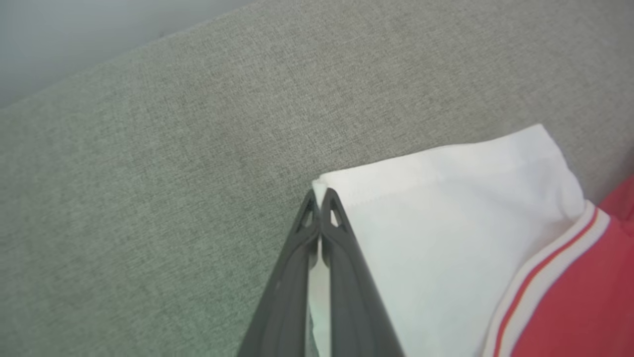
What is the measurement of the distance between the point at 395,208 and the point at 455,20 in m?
0.133

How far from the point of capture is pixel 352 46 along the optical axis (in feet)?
0.459

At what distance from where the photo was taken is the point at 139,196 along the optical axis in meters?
0.110

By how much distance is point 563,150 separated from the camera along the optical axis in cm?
14.4

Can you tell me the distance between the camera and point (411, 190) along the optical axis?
0.127 m

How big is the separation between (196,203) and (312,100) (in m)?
0.078

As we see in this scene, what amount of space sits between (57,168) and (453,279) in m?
0.198

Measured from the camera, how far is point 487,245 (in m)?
0.121

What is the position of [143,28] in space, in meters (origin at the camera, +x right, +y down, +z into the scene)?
(-0.178, -0.162, 0.234)

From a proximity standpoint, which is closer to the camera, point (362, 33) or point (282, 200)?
point (282, 200)

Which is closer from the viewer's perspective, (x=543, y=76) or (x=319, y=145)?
(x=319, y=145)

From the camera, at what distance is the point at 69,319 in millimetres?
96

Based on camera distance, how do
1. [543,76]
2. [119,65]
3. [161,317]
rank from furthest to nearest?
[543,76] > [119,65] > [161,317]

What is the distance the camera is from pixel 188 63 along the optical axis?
0.127m

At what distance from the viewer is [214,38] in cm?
13.2

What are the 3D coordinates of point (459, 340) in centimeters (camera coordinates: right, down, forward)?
(6.6, 7.2, 11.1)

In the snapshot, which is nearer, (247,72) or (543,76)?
(247,72)

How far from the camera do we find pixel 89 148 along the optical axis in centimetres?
11.3

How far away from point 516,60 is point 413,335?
7.05 inches

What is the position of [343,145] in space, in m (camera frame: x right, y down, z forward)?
(0.013, -0.023, 0.125)

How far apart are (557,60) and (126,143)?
0.270m

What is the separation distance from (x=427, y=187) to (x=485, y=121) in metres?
0.057

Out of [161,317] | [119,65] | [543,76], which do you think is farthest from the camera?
[543,76]
